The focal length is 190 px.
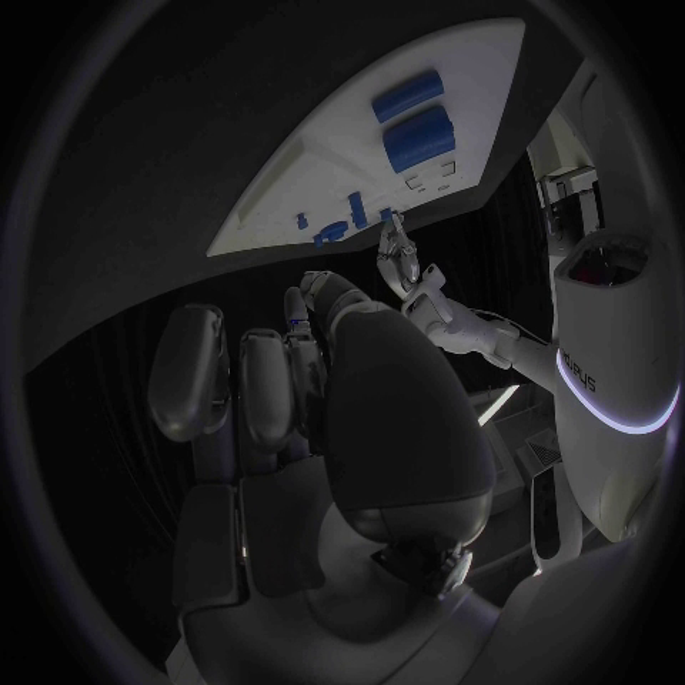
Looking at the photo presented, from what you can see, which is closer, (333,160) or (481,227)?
(333,160)

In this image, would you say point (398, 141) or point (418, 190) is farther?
point (418, 190)

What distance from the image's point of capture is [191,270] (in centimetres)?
25.5

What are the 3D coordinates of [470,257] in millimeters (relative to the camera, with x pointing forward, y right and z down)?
(1107, 930, -470)

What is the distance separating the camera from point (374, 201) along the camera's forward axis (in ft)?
0.91

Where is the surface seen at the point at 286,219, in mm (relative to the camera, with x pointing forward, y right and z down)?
(218, -63, -123)

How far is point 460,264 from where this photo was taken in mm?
1144

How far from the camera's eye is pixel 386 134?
120 millimetres

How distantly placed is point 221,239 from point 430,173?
0.863 feet

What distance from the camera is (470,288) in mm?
1187

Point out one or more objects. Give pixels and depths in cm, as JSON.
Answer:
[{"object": "board", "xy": [343, 159], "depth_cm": 14.6}, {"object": "cylinders", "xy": [414, 139], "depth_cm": 10.8}]

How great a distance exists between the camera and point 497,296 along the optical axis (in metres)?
1.10

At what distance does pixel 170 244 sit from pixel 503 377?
2010 millimetres

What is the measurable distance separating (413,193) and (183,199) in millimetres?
328

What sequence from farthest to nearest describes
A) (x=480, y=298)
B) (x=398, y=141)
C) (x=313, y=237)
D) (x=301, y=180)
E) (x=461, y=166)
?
(x=480, y=298) > (x=313, y=237) > (x=461, y=166) > (x=301, y=180) > (x=398, y=141)

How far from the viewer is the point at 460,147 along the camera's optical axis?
0.15 metres

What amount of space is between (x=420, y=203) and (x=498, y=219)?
1.16 m

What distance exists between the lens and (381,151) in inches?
5.99
